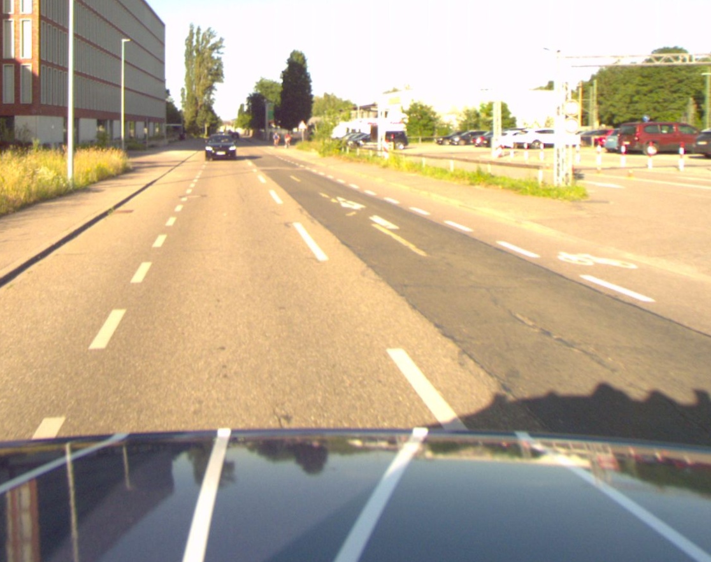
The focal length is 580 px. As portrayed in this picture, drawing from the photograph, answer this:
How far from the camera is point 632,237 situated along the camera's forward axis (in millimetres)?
11206

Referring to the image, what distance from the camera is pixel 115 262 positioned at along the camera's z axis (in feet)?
24.8

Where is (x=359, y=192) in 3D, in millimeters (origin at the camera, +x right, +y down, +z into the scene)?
(-1, -2559, 17434)

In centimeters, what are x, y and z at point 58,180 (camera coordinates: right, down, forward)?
(-776, -242, 1385)

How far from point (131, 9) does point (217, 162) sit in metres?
47.7

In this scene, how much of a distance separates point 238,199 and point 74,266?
757cm

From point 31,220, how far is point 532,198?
11834 millimetres

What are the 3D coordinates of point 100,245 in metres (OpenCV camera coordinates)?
(-4.02, -0.45, 8.69)

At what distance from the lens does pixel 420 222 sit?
1191cm

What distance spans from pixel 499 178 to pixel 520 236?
10.7 meters

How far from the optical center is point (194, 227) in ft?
33.8

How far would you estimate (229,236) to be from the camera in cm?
948

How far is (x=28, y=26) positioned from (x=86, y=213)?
3507 centimetres

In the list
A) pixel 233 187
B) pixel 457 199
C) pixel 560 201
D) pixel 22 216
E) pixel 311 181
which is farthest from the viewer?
pixel 311 181

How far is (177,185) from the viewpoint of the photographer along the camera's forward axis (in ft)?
61.6

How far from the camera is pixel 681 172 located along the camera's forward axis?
919 inches

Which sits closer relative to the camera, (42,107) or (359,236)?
(359,236)

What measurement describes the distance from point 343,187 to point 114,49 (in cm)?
5236

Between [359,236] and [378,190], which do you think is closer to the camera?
[359,236]

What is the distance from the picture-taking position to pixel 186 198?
14.9 m

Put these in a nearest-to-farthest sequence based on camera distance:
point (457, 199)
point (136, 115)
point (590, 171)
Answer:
point (457, 199)
point (590, 171)
point (136, 115)

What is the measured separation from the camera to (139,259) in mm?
7751

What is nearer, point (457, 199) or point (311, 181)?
point (457, 199)
